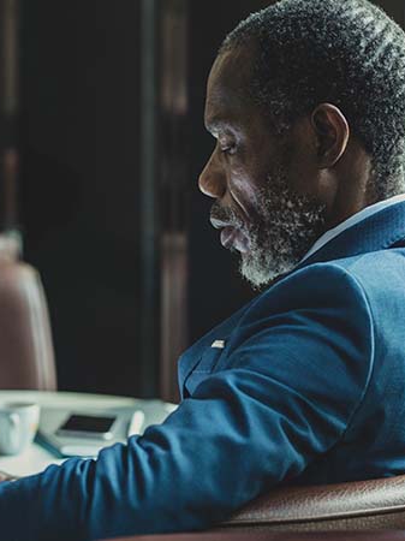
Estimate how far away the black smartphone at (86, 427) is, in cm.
196.2
